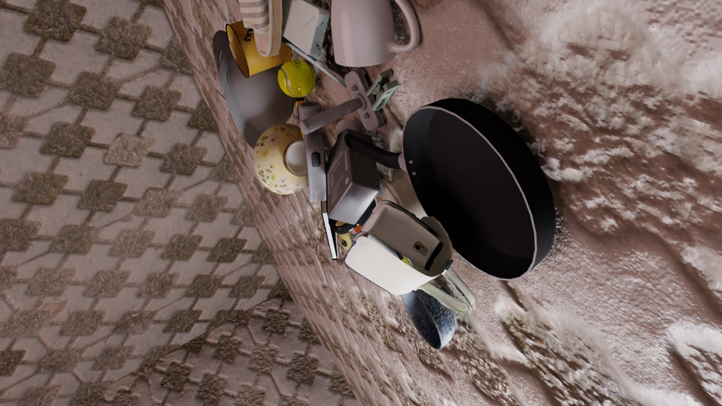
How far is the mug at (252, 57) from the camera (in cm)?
95.6
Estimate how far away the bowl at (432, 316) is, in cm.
82.7
